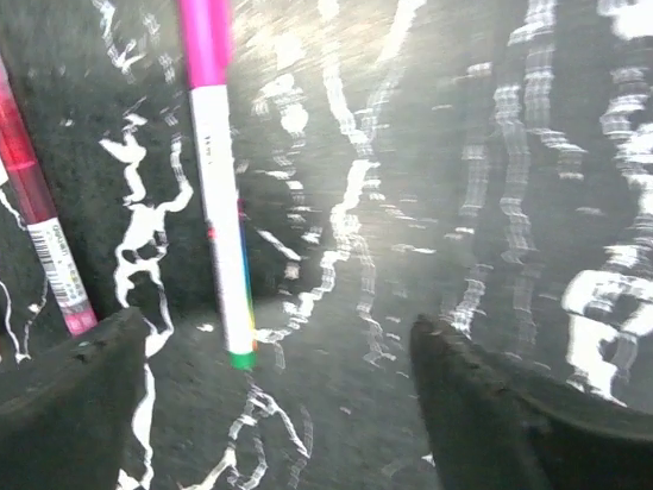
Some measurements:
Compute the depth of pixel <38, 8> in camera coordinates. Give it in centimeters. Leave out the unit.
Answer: 14.7
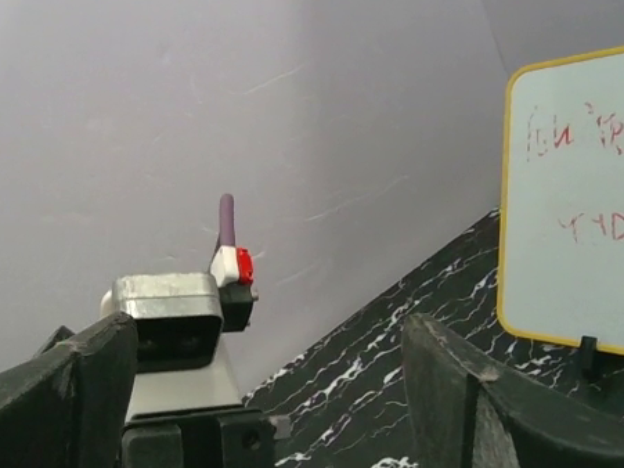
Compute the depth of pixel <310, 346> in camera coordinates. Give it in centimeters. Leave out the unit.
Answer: 81.7
